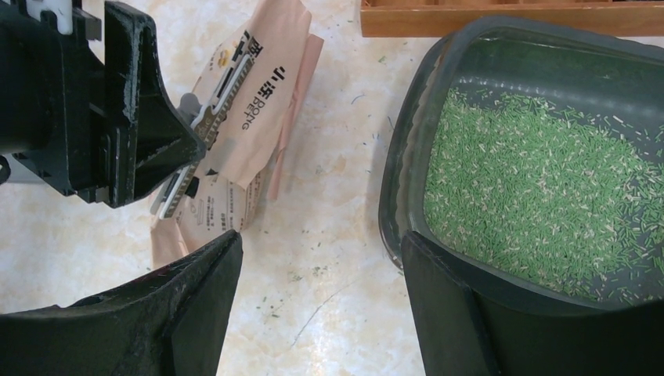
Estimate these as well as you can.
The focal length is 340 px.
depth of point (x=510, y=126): 377mm
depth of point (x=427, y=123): 276mm
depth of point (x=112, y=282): 420mm
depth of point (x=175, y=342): 84mm
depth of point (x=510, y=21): 300mm
